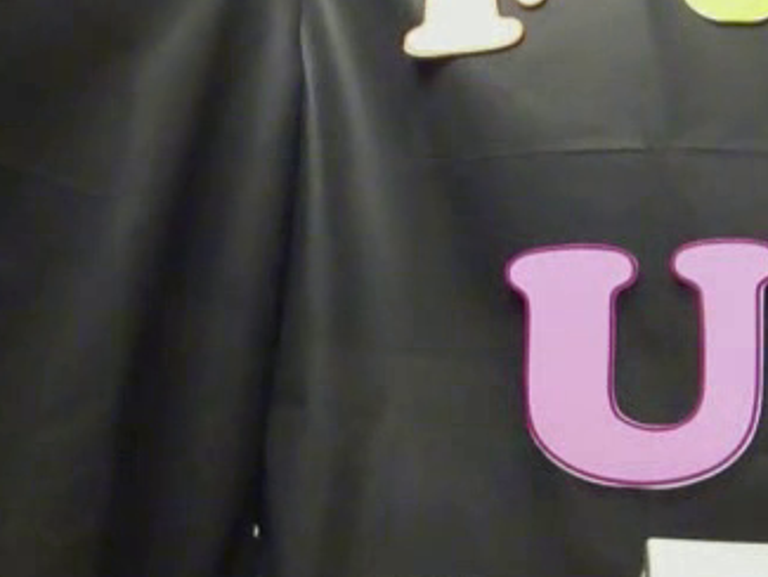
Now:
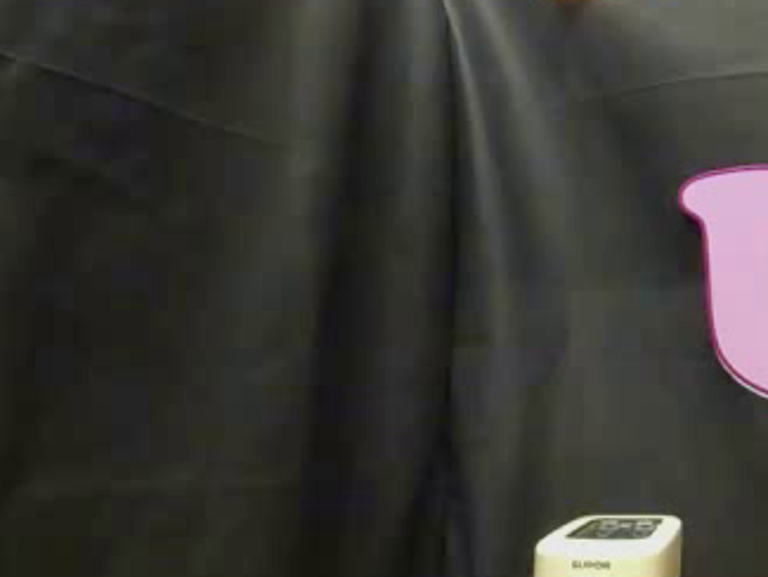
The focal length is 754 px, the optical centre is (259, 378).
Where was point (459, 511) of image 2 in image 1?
[267, 567]
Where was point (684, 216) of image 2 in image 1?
[509, 291]
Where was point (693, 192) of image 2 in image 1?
[520, 268]
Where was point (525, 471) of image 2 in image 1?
[332, 534]
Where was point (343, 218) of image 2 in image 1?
[162, 273]
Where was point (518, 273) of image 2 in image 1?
[339, 333]
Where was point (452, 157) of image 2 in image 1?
[287, 213]
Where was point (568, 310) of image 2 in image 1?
[385, 374]
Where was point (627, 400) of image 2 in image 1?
[439, 469]
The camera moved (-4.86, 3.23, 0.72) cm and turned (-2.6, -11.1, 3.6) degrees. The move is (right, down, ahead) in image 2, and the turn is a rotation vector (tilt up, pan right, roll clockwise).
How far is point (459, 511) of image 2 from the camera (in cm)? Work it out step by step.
Same point in image 1: (267, 567)
Lens distortion: too large to triangulate
Depth by eye ≈ 91.1 cm
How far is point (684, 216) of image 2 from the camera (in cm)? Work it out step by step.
Same point in image 1: (509, 291)
Lens distortion: too large to triangulate
Depth by eye ≈ 75.0 cm
